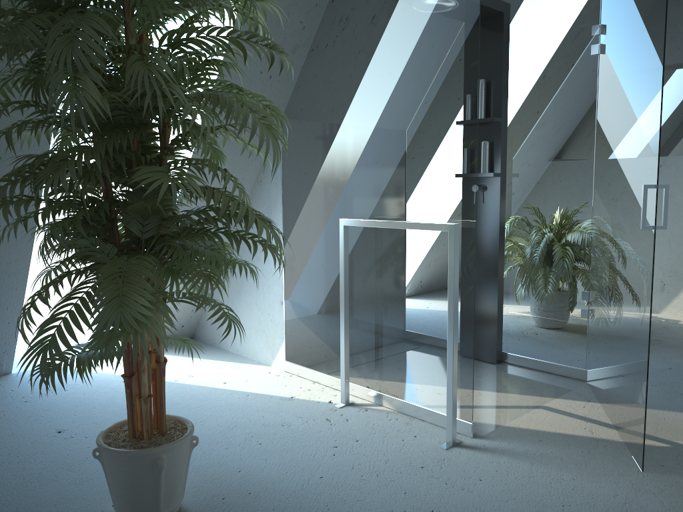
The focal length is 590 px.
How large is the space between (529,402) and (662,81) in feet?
4.96

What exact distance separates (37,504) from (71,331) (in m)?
0.79

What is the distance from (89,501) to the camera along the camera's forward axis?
1900 millimetres

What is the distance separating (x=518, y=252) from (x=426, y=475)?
1598 mm

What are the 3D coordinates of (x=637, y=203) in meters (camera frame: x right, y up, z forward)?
(1.09, 0.19, 2.17)

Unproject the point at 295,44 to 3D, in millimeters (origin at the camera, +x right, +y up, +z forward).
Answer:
(-222, 1016, 2836)

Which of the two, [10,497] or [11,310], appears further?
[11,310]

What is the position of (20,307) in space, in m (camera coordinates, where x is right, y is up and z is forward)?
(-1.61, -0.26, 2.97)

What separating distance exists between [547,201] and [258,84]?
1605 millimetres

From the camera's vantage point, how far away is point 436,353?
2.46m

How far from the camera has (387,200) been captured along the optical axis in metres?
2.59

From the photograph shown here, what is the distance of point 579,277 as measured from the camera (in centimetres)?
302

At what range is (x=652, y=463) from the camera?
2132 millimetres

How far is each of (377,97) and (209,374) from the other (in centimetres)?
171

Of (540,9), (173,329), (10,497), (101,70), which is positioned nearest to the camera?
(101,70)

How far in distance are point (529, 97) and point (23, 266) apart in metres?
2.69

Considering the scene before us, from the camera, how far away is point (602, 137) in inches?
109

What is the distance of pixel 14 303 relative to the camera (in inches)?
115

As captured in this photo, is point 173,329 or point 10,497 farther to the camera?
point 173,329

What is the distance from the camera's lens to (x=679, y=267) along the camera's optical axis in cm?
453

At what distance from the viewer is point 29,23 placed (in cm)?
142

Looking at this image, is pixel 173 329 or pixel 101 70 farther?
pixel 173 329

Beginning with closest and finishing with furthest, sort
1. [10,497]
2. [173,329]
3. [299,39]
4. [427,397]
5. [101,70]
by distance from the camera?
[101,70] → [10,497] → [427,397] → [299,39] → [173,329]
